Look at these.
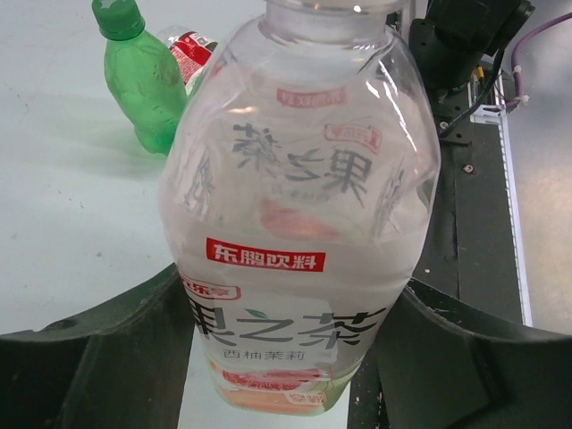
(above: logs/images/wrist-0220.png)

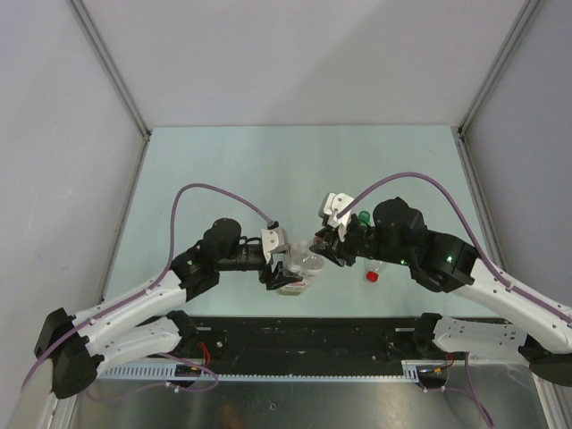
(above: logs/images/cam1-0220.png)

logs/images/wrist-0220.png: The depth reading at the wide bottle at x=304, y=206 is 0.078 metres.
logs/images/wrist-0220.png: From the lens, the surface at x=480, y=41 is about 0.327 metres away.
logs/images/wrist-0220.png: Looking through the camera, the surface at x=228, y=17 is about 0.469 metres away.
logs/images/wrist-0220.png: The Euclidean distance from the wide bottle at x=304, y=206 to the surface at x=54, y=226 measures 0.352 metres.
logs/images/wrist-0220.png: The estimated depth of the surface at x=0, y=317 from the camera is 0.305 metres.
